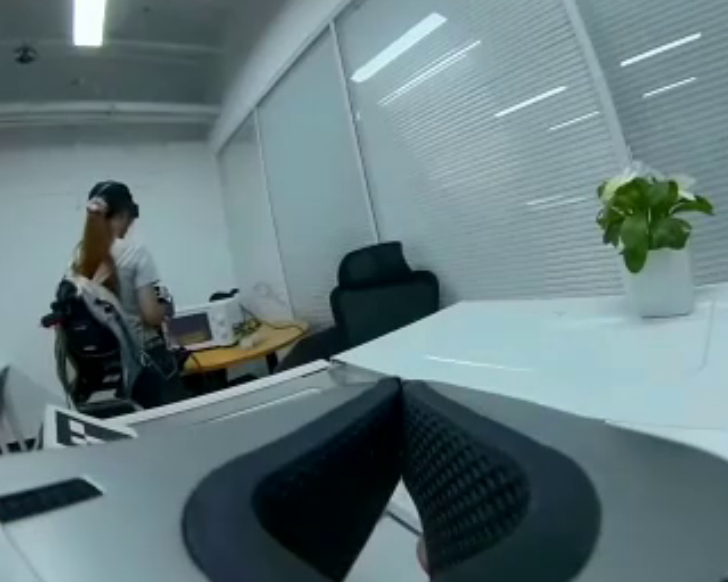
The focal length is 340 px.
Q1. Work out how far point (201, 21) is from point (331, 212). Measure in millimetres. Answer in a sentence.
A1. The real-world distance between point (201, 21) and point (331, 212) is approximately 2799 millimetres.

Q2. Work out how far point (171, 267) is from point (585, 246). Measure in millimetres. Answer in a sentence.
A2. The real-world distance between point (171, 267) and point (585, 246) is approximately 3649 millimetres.

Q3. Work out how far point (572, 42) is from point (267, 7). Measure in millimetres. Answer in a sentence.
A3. The real-world distance between point (572, 42) and point (267, 7) is approximately 2396 millimetres.

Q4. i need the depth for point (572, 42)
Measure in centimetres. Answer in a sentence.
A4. From where the picture was taken, point (572, 42) is about 76.0 centimetres away.

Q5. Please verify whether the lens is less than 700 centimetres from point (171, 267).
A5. Yes.

